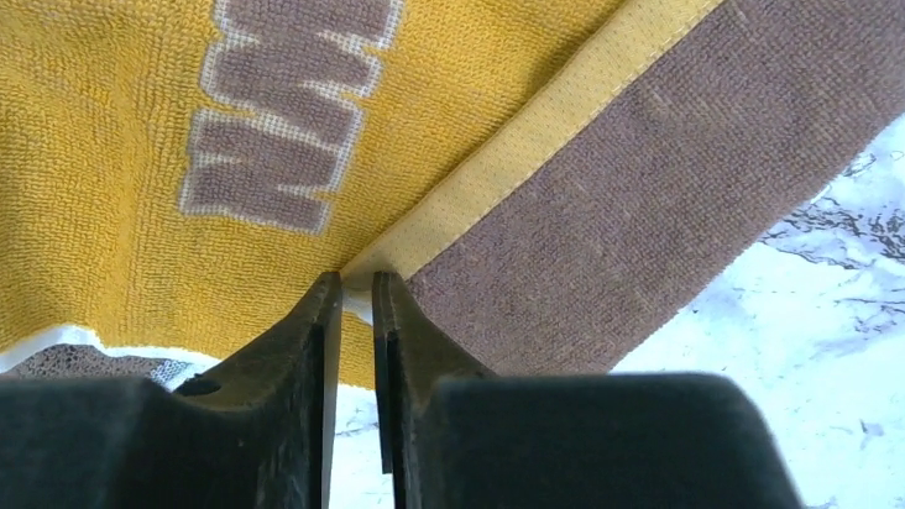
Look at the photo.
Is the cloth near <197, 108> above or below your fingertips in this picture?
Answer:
Above
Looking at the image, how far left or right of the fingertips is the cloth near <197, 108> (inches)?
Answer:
Left 1.4 inches
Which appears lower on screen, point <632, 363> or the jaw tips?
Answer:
Point <632, 363>
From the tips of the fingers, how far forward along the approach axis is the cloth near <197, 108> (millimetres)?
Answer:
~14 millimetres
